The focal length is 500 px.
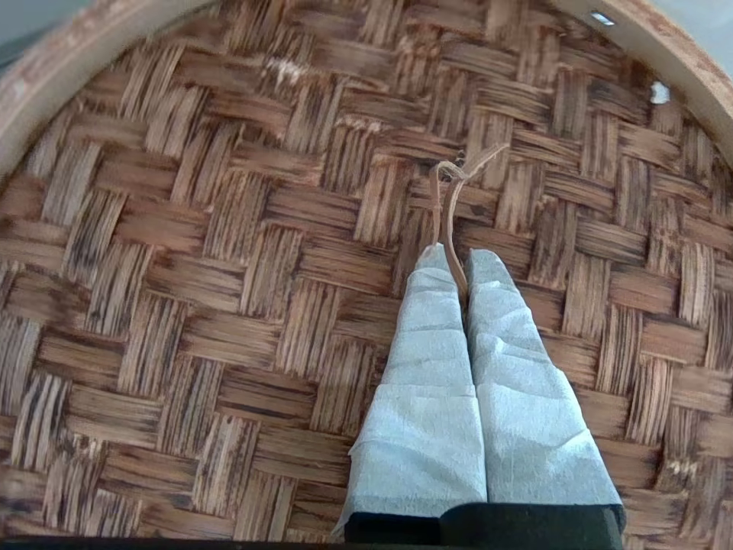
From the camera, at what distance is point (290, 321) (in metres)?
0.159

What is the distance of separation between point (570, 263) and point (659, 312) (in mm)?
36

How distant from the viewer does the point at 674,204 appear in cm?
16.9

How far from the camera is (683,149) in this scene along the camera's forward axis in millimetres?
167

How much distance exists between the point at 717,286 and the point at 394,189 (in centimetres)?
12.1

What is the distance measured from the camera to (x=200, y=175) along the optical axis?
0.165m

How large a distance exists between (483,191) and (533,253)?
28 mm

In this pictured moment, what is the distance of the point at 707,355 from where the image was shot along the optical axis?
0.532ft

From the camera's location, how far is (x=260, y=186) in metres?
0.164

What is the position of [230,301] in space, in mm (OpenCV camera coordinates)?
(-42, 8, 160)

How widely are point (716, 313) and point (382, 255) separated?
0.121 metres

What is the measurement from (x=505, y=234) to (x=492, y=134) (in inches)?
1.37

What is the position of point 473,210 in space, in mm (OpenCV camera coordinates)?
(37, -22, 168)

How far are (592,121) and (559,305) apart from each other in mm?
66

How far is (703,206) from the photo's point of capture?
0.167m

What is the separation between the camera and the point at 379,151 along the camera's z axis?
0.167m

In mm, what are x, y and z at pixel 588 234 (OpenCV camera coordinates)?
(78, -14, 169)

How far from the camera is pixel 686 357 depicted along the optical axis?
0.531ft
